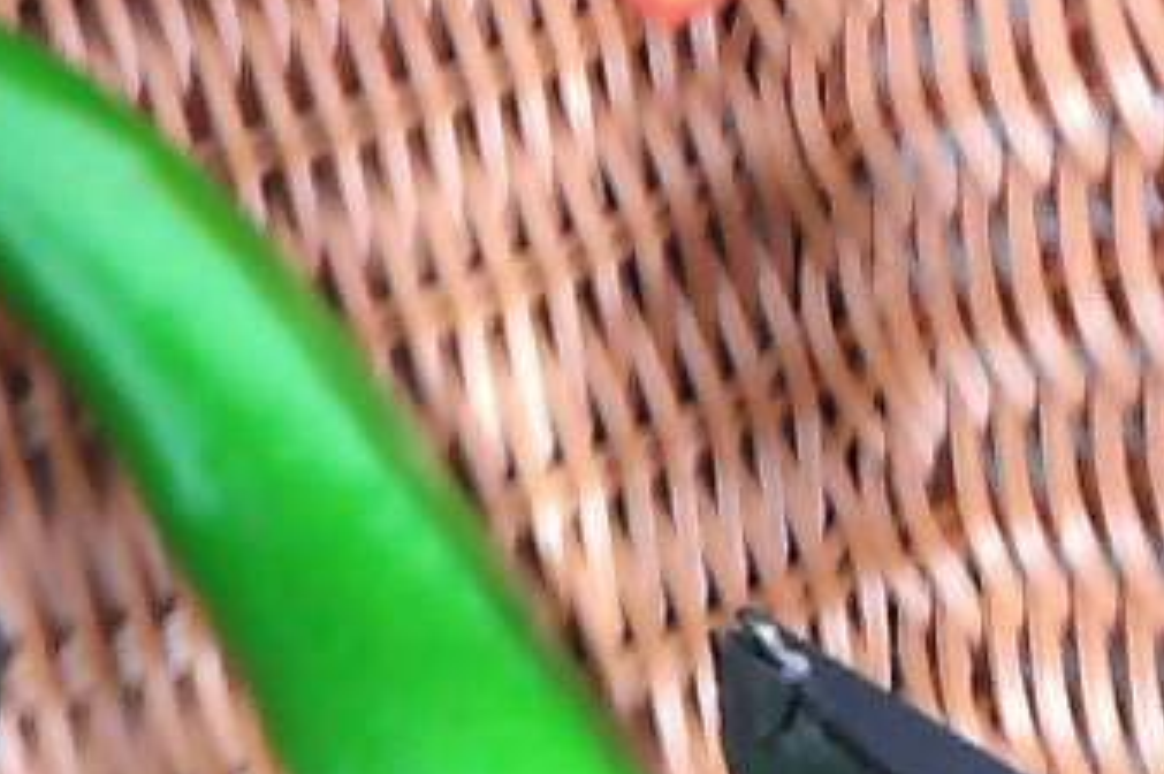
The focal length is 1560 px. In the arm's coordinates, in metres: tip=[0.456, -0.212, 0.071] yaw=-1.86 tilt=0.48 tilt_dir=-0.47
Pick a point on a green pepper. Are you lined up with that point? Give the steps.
Green pepper: pixel (274, 457)
Where the gripper would land: (366, 713)
Error right in the image: about -0.008 m
Error up in the image: about 0.021 m
Image right, in the arm's axes = (cos(yaw), sin(yaw)) = (cos(-1.86), sin(-1.86)) = (-0.285, -0.958)
Image up, in the arm's axes = (-sin(yaw), cos(yaw)) = (0.958, -0.285)
Move = error right * image right + error up * image up = -0.008 * (-0.285, -0.958) + 0.021 * (0.958, -0.285) = (0.022, 0.002) m
Goal = tip + move = (0.456, -0.212) + (0.022, 0.002) = (0.478, -0.210) m
Distance to move = sqrt(0.022^2 + 0.002^2) = 0.022 m
Lined up (within 0.02 m)? 0.022 >= 0.02, so no
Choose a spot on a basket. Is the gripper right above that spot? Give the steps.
Basket: pixel (1031, 212)
Where the gripper would land: (366, 713)
Error right in the image: about 0.063 m
Error up in the image: about 0.045 m
Image right, in the arm's axes = (cos(yaw), sin(yaw)) = (cos(-1.86), sin(-1.86)) = (-0.285, -0.958)
Image up, in the arm's axes = (-sin(yaw), cos(yaw)) = (0.958, -0.285)
Move = error right * image right + error up * image up = 0.063 * (-0.285, -0.958) + 0.045 * (0.958, -0.285) = (0.025, -0.073) m
Goal = tip + move = (0.456, -0.212) + (0.025, -0.073) = (0.481, -0.285) m
Distance to move = sqrt(0.025^2 + (-0.073)^2) = 0.077 m
Lined up (within 0.02 m)? 0.077 >= 0.02, so no
